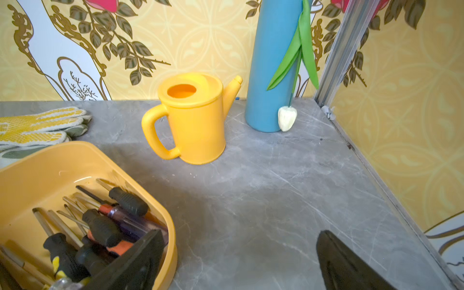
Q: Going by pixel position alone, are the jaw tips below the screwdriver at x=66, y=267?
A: No.
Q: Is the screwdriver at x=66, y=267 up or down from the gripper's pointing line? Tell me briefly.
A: You'd move down.
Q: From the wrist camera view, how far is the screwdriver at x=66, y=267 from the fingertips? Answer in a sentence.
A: The screwdriver at x=66, y=267 is located 0.197 m from the end effector's fingertips.
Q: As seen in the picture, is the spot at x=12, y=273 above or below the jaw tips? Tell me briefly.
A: The spot at x=12, y=273 appears below the jaw tips in the picture.
